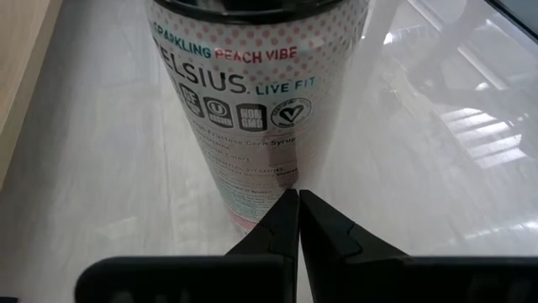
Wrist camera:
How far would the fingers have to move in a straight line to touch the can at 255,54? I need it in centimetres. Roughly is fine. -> About 7 centimetres.
